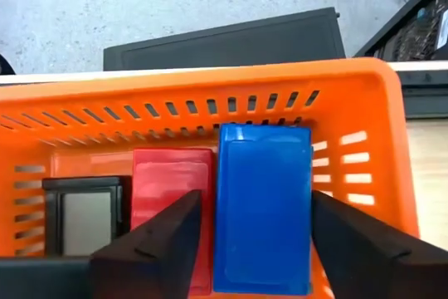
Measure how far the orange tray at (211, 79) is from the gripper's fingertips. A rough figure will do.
54 millimeters.
